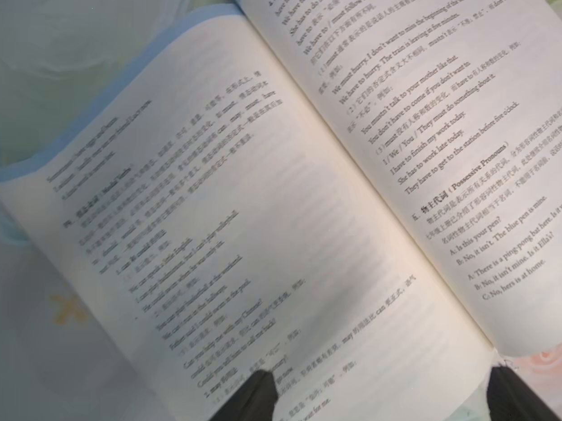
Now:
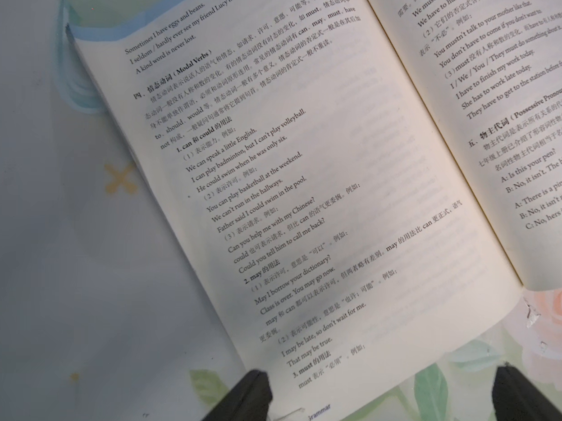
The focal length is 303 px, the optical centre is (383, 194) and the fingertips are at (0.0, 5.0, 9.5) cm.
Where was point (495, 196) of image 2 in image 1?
[450, 267]
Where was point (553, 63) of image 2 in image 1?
[487, 121]
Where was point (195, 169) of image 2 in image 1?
[137, 289]
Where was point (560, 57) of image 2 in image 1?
[496, 111]
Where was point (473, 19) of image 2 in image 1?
[394, 90]
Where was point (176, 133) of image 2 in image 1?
[113, 255]
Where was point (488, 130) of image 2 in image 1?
[428, 204]
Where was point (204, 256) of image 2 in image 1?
[161, 376]
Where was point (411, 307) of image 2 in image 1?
[377, 395]
